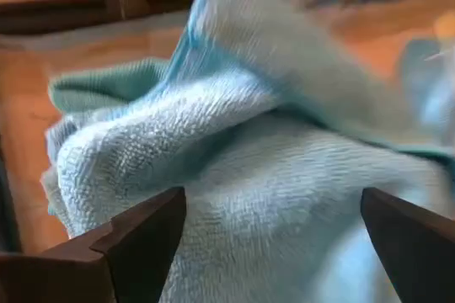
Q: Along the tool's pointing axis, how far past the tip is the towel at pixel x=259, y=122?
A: 0.036 m.
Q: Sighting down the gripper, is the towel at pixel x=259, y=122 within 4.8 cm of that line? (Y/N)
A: Y.
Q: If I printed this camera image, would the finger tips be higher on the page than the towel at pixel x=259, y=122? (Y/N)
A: N.
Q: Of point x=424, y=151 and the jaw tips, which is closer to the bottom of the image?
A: The jaw tips.
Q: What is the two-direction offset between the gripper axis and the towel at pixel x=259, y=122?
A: Left: 0.007 m, up: 0.024 m.
